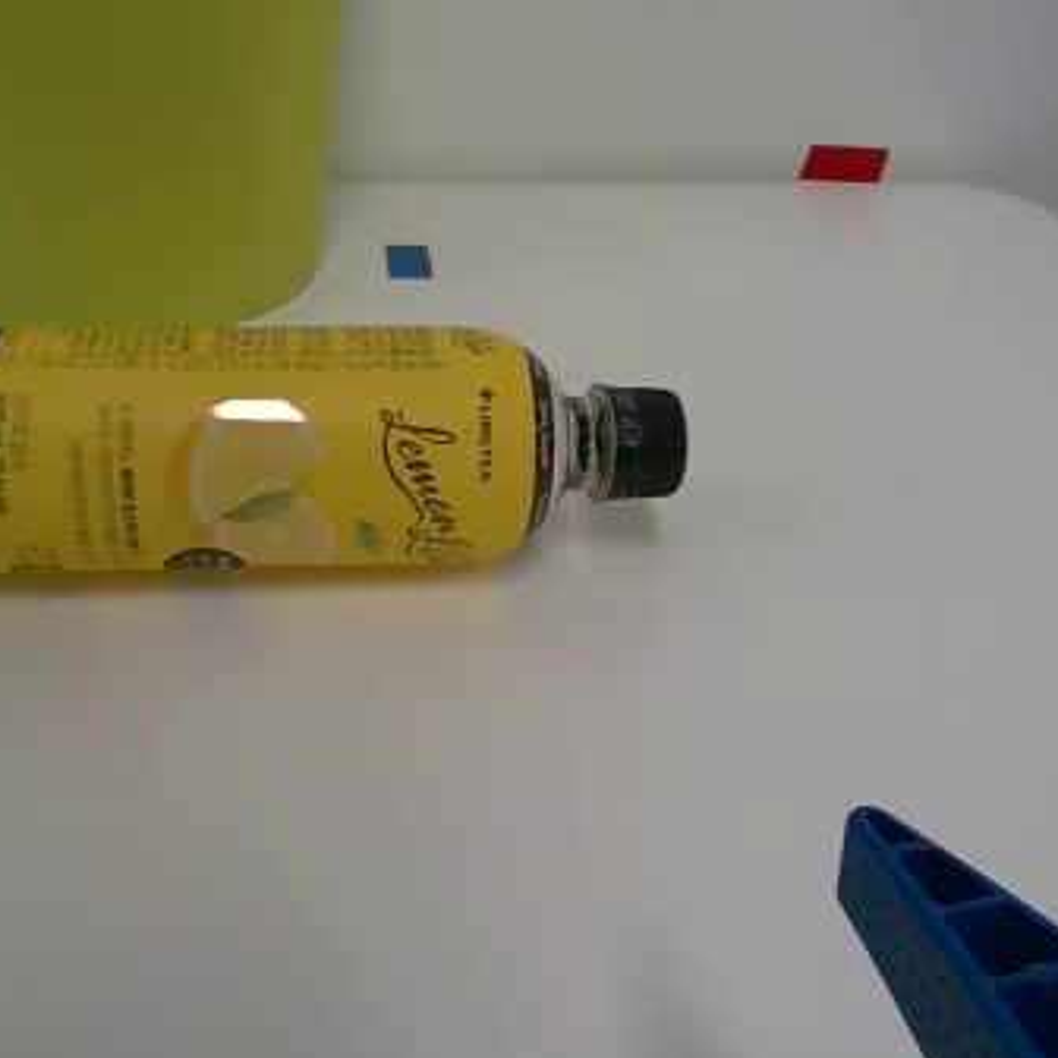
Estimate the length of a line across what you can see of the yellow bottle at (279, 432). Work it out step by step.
Physical span ≈ 6.0 cm
Opposite edges: (278, 330), (281, 566)
Span in the image = sqrt((281 - 278)^2 + (566 - 330)^2) = 236 px
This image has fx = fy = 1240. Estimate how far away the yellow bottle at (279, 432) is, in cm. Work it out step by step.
Depth = focal length * physical span / span in the image = 1240 * 6.0 / 236 = 31.5 cm
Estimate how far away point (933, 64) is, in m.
0.61
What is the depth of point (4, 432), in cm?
29.5
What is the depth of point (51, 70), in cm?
39.8
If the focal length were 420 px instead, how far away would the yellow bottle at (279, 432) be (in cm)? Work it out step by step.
Depth = focal length * physical span / span in the image = 420 * 6.0 / 236 = 10.7 cm
